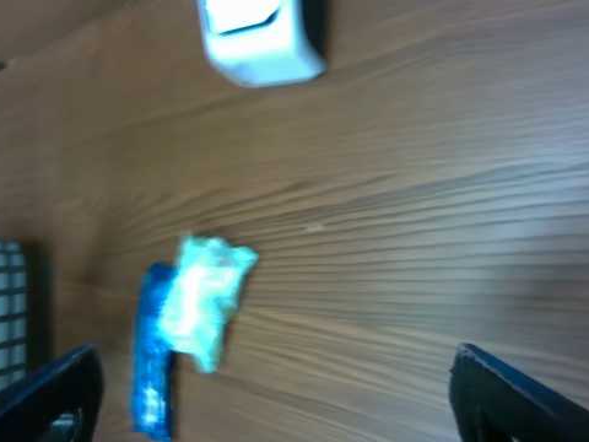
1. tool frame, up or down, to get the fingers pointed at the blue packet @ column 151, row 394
down
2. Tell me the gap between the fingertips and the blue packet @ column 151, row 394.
39.8 centimetres
